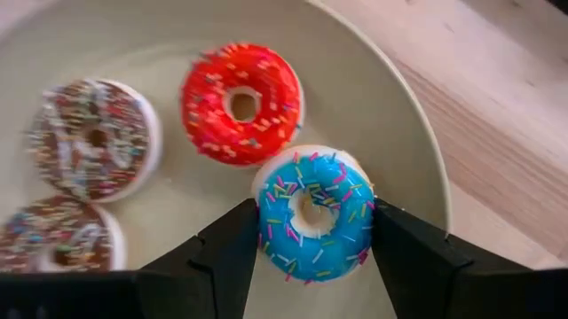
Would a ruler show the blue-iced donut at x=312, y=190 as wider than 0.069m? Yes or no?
No

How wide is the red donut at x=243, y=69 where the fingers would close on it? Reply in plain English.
0.045m wide.

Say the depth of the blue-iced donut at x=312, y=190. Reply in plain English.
About 0.092m from the camera.

